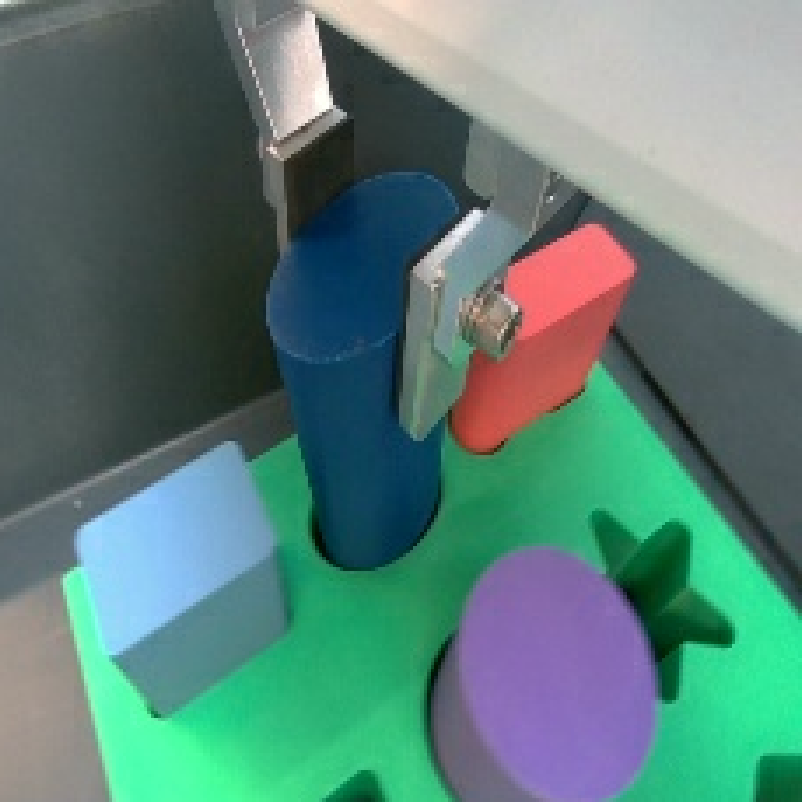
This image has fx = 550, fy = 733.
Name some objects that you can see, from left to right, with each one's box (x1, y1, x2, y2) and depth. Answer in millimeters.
light blue block: [77, 445, 287, 714], 147 mm
red block: [452, 224, 637, 452], 193 mm

